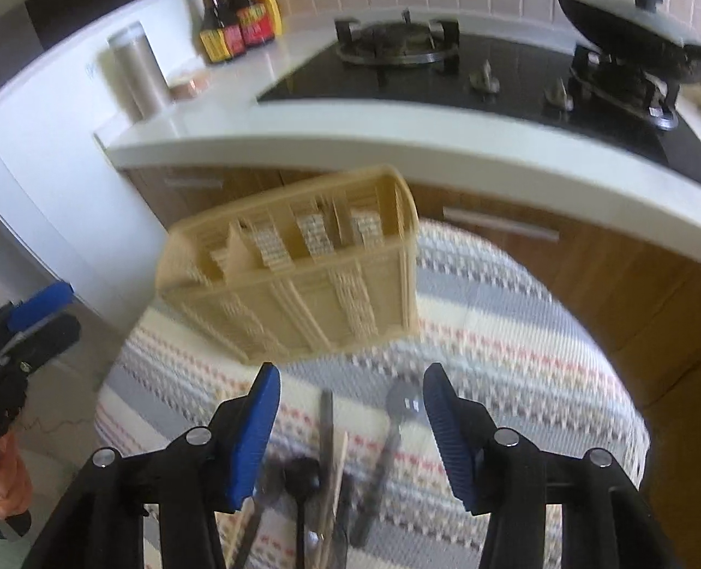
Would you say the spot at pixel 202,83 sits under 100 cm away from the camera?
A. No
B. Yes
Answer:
B
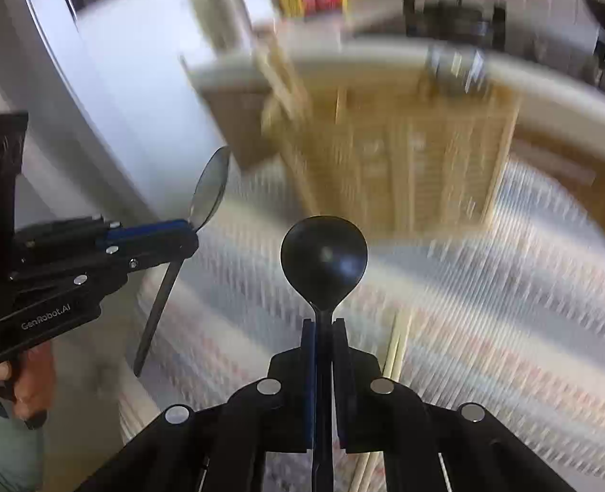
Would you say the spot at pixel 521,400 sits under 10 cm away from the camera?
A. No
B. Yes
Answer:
A
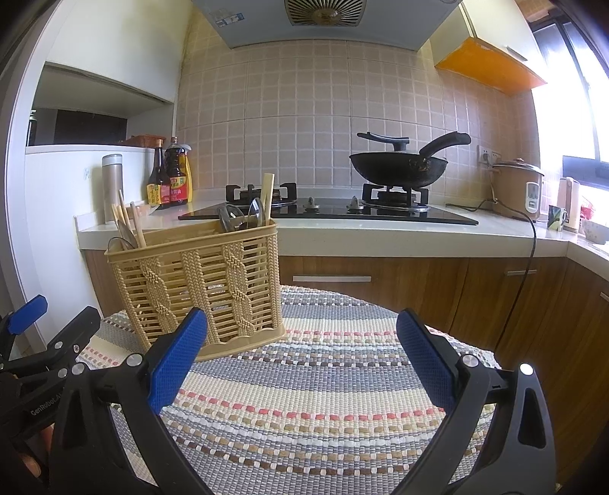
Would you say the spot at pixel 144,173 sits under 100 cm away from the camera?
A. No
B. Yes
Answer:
B
